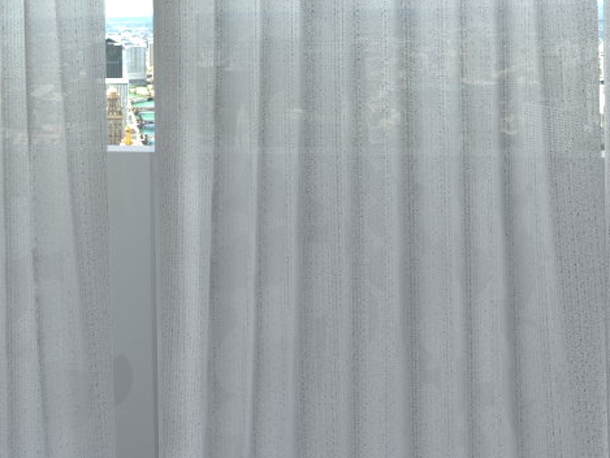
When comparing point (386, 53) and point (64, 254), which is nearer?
point (386, 53)

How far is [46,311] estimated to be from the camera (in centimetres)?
317

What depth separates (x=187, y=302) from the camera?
3.01 meters

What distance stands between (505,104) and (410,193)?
1.01ft

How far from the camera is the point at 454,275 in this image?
2764 mm

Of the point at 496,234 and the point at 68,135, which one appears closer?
the point at 496,234

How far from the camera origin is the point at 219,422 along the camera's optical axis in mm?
2971

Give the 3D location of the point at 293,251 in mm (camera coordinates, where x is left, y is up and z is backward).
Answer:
(28, -54, -2907)

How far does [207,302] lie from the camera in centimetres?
300

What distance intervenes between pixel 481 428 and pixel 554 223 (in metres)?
0.52

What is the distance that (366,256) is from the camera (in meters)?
2.81

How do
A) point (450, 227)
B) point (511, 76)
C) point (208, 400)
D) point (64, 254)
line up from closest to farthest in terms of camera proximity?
1. point (511, 76)
2. point (450, 227)
3. point (208, 400)
4. point (64, 254)

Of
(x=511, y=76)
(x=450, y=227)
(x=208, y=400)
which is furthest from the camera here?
(x=208, y=400)

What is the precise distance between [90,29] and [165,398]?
0.98m

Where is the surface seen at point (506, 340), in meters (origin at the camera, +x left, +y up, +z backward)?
(-0.47, -0.25, -2.69)

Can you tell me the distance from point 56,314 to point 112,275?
178 millimetres

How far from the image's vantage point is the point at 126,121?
3.17 m

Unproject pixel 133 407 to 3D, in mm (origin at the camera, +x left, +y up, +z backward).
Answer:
(467, -481, -3276)

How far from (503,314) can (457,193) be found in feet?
0.98

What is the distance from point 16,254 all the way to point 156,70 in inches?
25.0

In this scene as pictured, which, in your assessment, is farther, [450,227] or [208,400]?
[208,400]

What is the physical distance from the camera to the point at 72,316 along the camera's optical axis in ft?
10.5

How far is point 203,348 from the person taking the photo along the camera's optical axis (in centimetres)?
303
